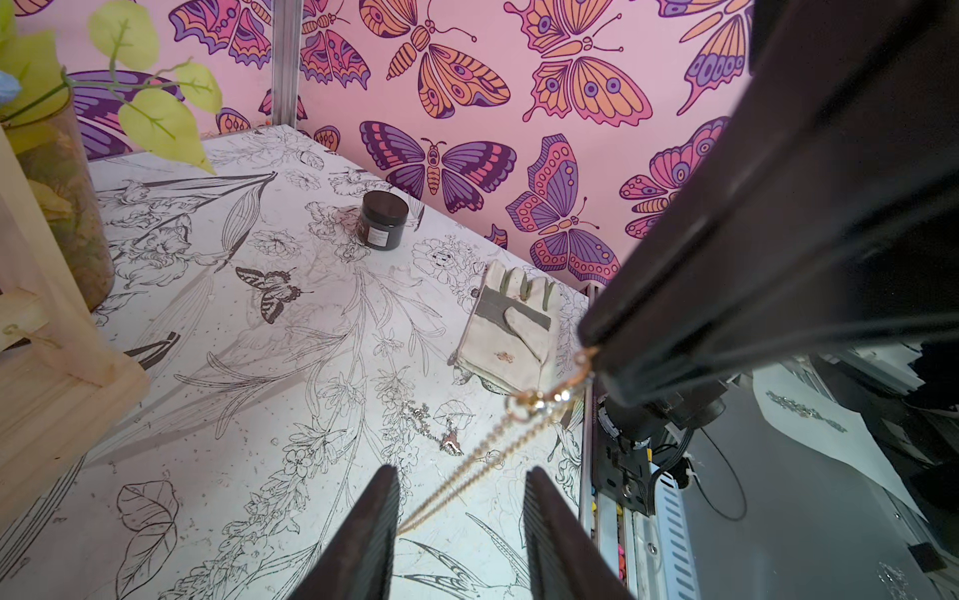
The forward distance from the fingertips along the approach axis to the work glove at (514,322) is 37.1 cm.
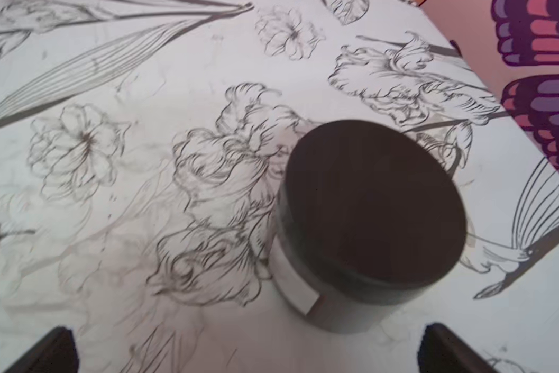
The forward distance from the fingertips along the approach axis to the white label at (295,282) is 4.4 cm.
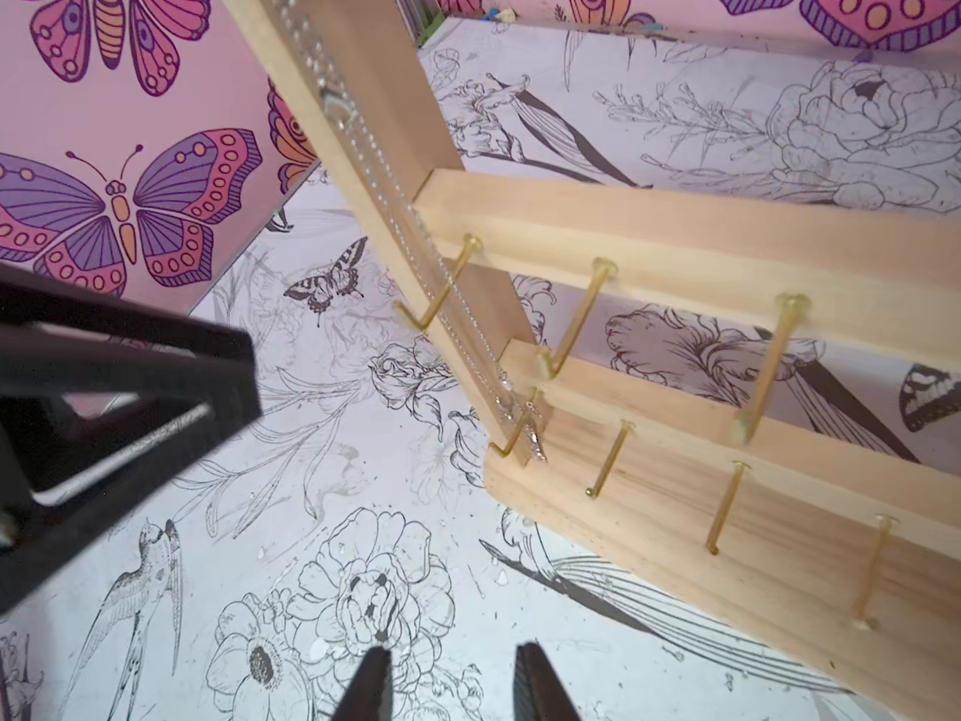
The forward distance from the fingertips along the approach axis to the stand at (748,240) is 4.0 cm.
